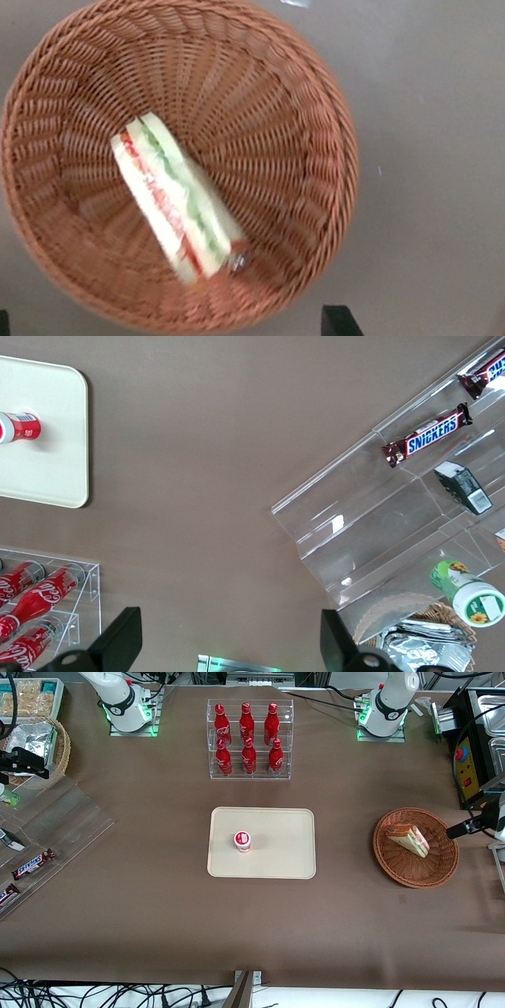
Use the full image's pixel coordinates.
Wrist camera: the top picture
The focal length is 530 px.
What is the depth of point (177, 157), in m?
0.413
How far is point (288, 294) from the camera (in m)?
0.441
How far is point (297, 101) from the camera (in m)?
0.441
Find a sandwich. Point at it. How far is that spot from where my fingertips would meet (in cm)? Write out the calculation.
Where the fingertips would meet: at (162, 290), depth ~ 16.3 cm
Sandwich: at (174, 198), depth ~ 39.6 cm
Forward = object depth - fingertip depth = 39.6 - 16.3 = 23.3 cm
Right of the fingertips ~ -0.8 cm
Down from the fingertips ~ 0.5 cm
Distance = sqrt(forward**2 + right**2 + down**2) = sqrt(23.3**2 + (-0.8)**2 + 0.5**2) = 23.3 cm
